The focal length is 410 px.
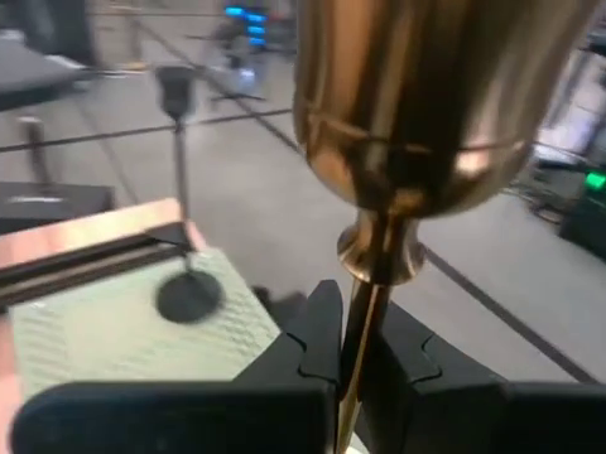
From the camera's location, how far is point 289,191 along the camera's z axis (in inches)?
93.68

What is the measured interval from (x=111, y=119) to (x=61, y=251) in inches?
103.40

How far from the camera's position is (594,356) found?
158.4 cm

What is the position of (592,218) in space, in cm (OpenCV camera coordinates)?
(151.7, -4.3, 210.0)

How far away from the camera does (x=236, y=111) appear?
324.7 cm

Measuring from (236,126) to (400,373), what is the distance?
3108mm

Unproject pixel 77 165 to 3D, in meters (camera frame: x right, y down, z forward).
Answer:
(-1.321, -0.358, 2.393)

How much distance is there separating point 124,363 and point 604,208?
2399 millimetres

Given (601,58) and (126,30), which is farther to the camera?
(126,30)

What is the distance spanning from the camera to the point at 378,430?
75mm

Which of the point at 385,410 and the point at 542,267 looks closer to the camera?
the point at 385,410

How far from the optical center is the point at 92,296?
414 mm

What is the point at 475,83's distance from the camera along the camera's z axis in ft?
0.17

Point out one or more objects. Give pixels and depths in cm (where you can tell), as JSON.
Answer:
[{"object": "stem", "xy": [354, 331]}, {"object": "cup", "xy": [433, 87], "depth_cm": 5.2}]

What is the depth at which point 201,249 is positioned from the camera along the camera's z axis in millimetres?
667

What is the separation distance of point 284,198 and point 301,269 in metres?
0.59

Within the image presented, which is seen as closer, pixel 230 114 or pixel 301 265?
pixel 301 265

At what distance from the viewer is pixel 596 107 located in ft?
8.86
